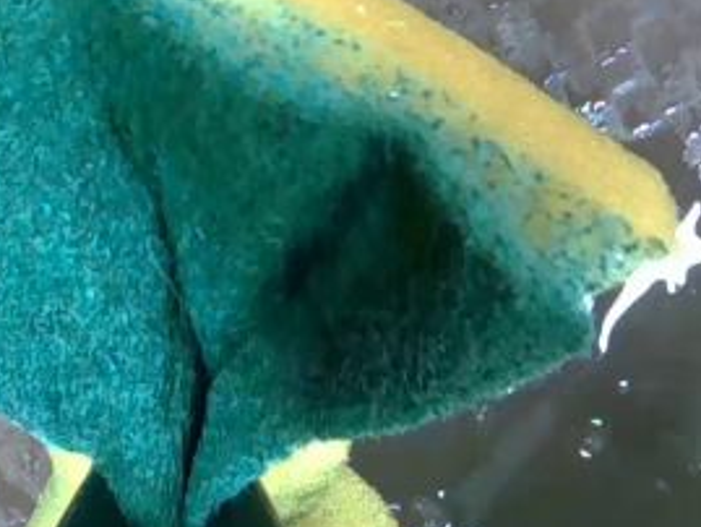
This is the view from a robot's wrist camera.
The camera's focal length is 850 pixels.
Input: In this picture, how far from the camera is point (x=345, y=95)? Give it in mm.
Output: I'd estimate 93 mm.
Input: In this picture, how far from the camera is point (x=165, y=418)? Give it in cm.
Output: 8.8 cm.
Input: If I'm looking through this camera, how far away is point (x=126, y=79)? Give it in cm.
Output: Looks like 9.1 cm.
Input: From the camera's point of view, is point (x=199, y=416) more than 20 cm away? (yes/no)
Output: no
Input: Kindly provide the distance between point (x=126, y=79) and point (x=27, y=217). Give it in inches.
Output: I get 0.8 in.
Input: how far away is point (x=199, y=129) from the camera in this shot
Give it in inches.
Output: Roughly 3.6 in.
